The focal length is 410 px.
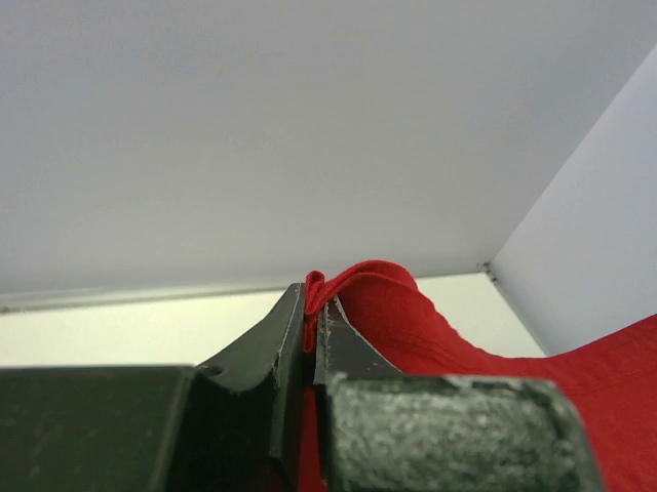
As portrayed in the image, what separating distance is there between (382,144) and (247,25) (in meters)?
0.299

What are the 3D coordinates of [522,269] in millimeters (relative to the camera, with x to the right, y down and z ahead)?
(517, 49, 1062)

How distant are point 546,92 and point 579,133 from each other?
0.184m

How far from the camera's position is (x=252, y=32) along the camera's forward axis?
489 mm

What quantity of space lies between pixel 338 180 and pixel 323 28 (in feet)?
0.887

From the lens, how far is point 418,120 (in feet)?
2.229

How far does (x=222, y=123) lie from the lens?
57.4cm

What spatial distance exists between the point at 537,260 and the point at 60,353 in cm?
104.4

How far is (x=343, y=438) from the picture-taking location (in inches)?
1.19

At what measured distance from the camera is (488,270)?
112.2 cm

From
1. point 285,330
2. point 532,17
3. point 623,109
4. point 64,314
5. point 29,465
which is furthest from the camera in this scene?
point 623,109

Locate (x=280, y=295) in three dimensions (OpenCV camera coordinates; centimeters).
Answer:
(-9.5, 9.4, 84.4)

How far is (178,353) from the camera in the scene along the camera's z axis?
2.288 feet

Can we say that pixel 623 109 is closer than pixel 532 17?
No

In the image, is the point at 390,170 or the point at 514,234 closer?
the point at 390,170

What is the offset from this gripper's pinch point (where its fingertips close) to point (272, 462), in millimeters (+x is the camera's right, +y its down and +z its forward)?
(-4, 18, -84)

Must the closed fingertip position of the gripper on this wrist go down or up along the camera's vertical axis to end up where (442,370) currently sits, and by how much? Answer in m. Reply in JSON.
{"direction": "down", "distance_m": 0.045}

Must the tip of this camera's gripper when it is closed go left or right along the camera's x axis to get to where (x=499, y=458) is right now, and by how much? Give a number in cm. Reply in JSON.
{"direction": "right", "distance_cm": 1.8}

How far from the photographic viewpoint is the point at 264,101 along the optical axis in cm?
56.7

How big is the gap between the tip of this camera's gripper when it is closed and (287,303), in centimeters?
2.8

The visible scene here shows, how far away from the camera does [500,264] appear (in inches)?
44.32

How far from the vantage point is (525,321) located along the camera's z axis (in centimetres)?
100.0

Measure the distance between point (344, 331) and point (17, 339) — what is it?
749 mm

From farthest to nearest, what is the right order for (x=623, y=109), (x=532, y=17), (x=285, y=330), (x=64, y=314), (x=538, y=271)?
1. (x=538, y=271)
2. (x=623, y=109)
3. (x=64, y=314)
4. (x=532, y=17)
5. (x=285, y=330)

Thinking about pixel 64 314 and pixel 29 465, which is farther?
pixel 64 314

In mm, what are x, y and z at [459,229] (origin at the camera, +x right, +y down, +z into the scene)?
(321, -52, 974)

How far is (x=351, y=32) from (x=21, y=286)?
2.241 feet
